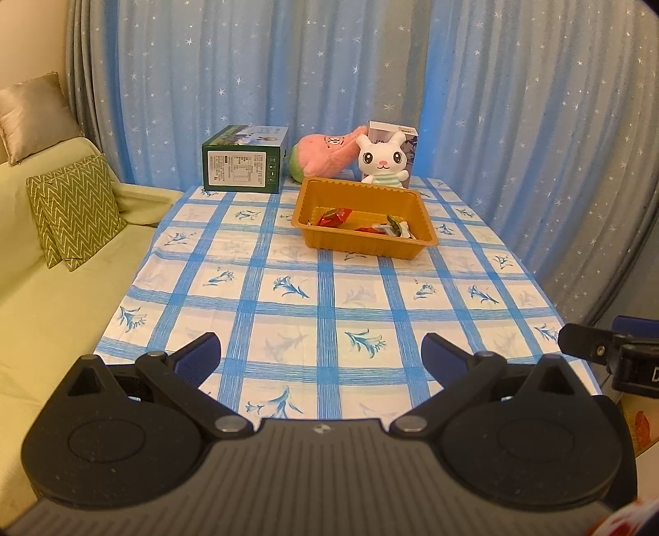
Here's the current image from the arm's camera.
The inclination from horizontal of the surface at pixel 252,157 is 86 degrees.
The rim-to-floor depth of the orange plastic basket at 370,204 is 6.4 cm.
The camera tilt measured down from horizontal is 38 degrees.
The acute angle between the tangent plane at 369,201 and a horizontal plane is 82 degrees.
